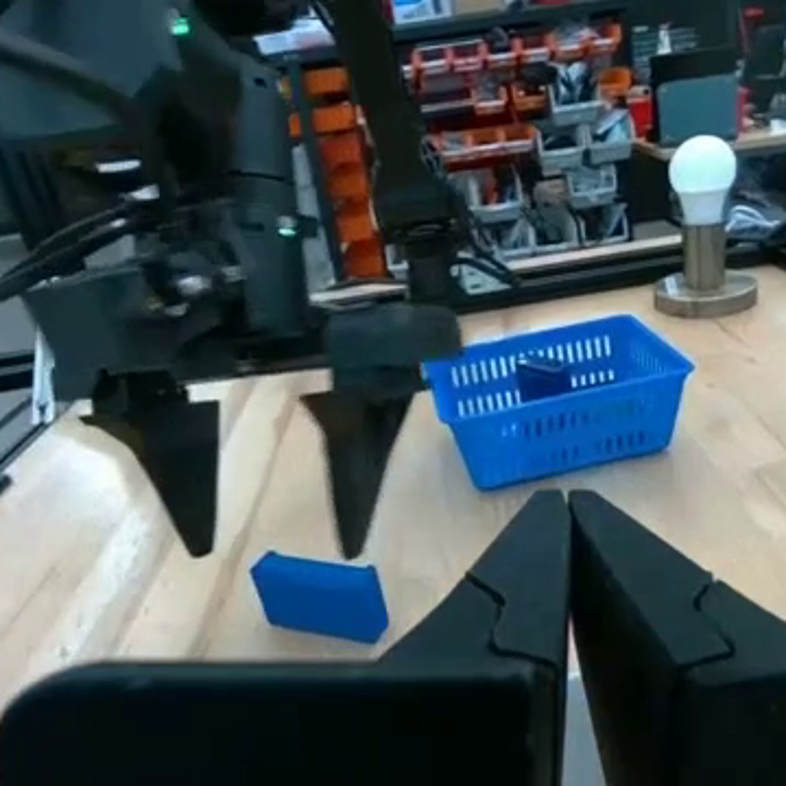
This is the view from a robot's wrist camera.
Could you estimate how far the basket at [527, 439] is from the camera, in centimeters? 42.2 centimeters
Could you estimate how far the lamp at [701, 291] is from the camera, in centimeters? 66.5 centimeters
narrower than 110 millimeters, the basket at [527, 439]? No
